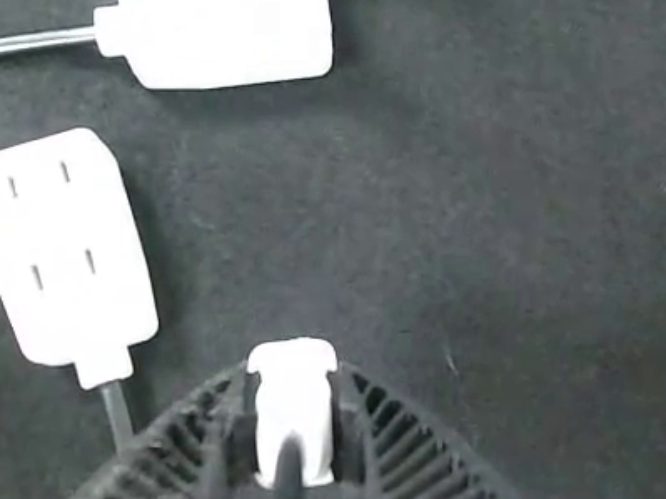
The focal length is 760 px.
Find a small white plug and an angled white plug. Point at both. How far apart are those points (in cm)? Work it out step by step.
Small white plug: pixel (229, 12), depth ≈ 17.3 cm
Angled white plug: pixel (50, 196), depth ≈ 16.7 cm
Gap across the image ≈ 5.7 cm
Depth gap = 17.3 − 16.7 = 0.6 cm
Distance = √(gap across the image² + depth gap²) = √(5.7² + 0.6²) = 5.7 cm
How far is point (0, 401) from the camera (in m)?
0.18
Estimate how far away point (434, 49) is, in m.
0.19
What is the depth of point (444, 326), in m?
0.18
